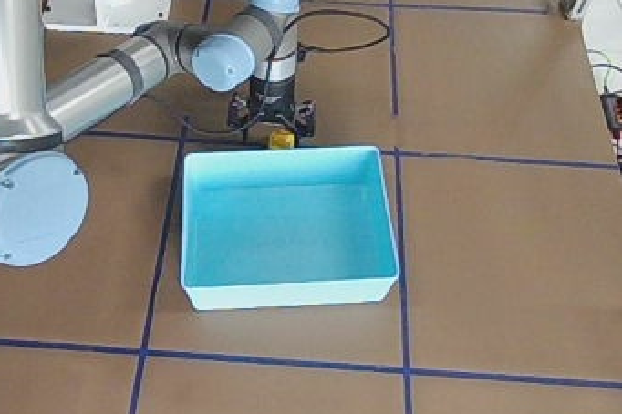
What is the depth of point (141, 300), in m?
1.073
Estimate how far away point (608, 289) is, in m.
1.085
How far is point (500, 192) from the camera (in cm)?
119.2
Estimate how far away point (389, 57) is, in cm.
138.1
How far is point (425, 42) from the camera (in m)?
1.400
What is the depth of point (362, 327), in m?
1.046
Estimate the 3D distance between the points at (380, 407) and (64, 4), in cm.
102.8
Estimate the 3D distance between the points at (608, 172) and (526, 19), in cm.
40.4
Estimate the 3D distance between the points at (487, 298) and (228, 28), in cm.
58.8
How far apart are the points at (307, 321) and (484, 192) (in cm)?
40.0
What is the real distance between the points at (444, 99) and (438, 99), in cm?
1.0
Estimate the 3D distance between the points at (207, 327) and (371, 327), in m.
0.255
